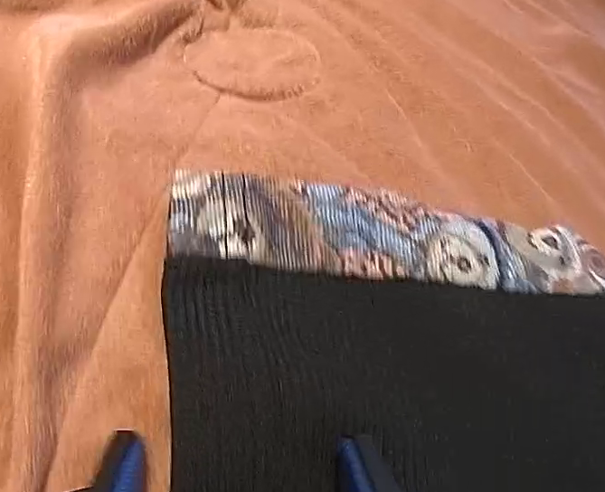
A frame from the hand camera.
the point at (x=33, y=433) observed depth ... 3.8 inches.
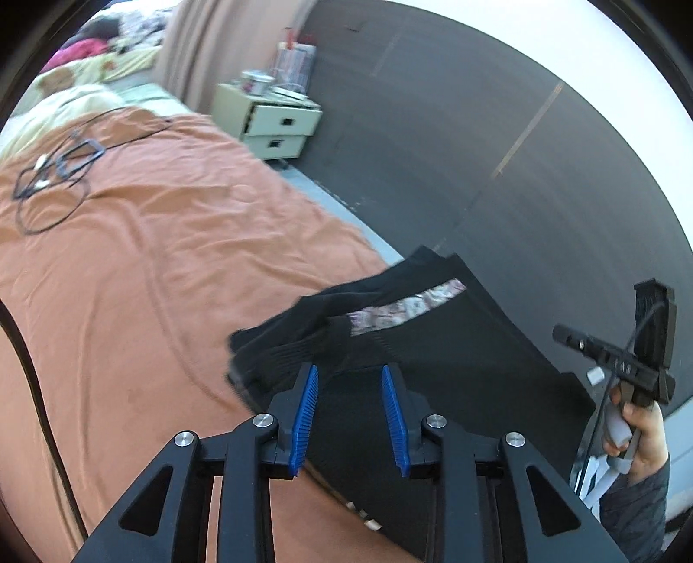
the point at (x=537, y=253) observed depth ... 33.2 inches.
